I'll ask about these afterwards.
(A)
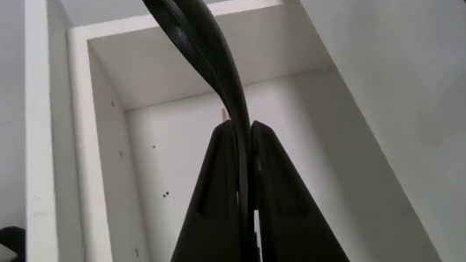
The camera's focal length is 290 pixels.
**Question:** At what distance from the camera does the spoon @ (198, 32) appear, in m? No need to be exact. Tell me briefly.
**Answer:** Approximately 0.10 m.

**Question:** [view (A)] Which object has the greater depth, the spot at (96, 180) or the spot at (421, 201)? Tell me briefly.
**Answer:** The spot at (96, 180) is the farther one.

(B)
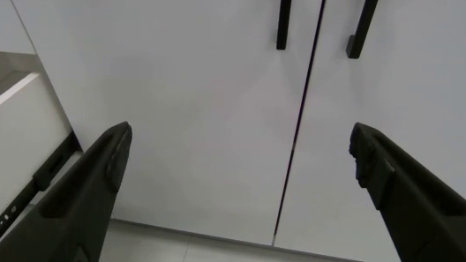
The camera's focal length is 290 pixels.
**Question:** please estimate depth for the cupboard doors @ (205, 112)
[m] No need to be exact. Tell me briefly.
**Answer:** I'd estimate 0.44 m.

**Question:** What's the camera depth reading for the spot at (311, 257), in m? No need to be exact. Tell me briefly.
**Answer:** Its depth is about 0.72 m.

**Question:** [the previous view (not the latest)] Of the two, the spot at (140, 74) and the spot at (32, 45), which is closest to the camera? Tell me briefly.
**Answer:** Should be the spot at (32, 45).

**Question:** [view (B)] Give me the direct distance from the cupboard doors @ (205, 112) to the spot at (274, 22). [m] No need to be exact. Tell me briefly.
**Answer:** Around 0.17 m.

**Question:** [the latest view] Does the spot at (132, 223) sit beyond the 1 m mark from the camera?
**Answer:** No

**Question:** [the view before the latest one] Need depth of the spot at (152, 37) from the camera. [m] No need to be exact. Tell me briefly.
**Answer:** Roughly 0.29 m.

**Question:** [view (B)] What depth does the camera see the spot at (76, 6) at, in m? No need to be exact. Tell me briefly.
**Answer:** 0.35 m.

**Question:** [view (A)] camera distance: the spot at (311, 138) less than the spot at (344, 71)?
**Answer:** No

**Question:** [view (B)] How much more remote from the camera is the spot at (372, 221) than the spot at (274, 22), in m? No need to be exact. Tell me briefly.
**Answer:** Depth difference is 0.22 m.

